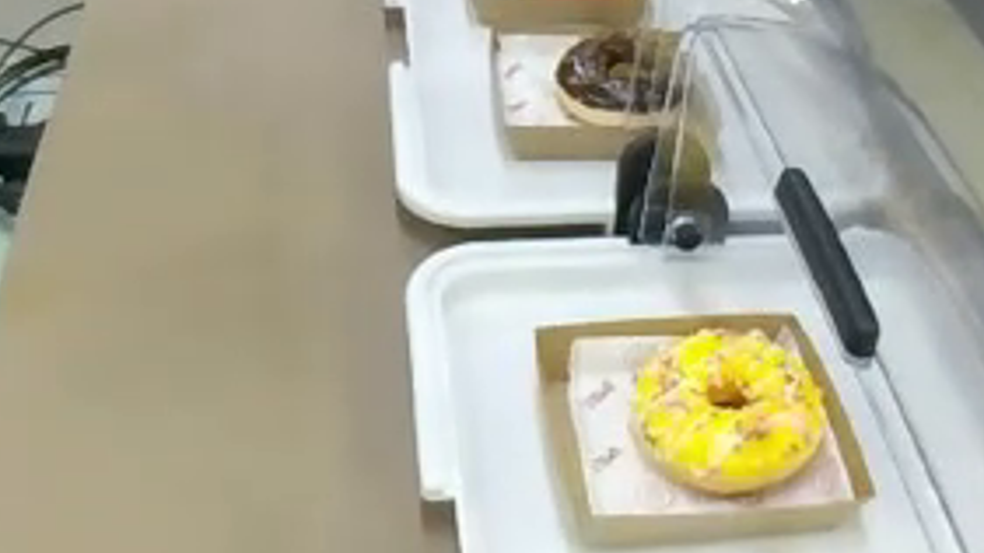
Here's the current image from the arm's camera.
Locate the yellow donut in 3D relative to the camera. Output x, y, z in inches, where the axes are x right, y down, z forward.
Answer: 5.2, 2.0, 23.1
